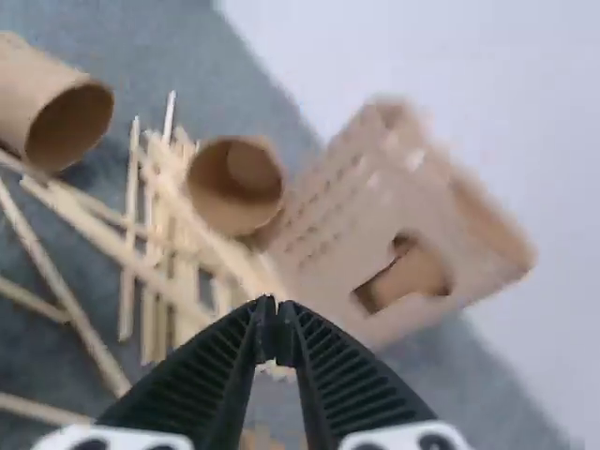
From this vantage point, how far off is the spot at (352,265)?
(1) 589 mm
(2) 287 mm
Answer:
(2) 287 mm
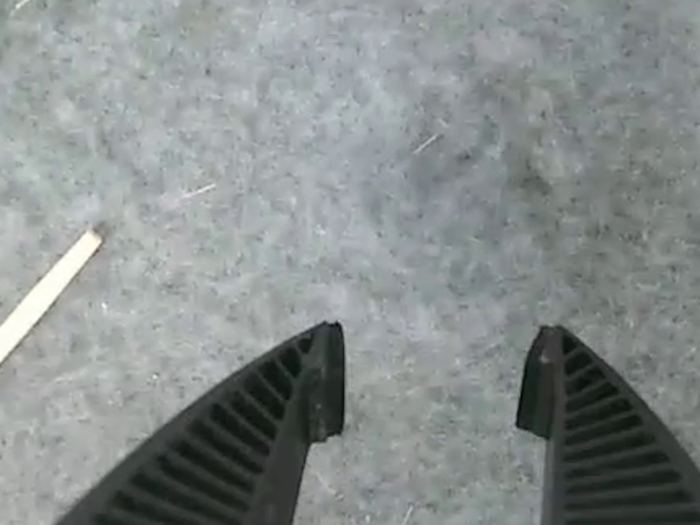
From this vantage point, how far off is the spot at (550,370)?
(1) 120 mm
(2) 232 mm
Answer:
(1) 120 mm
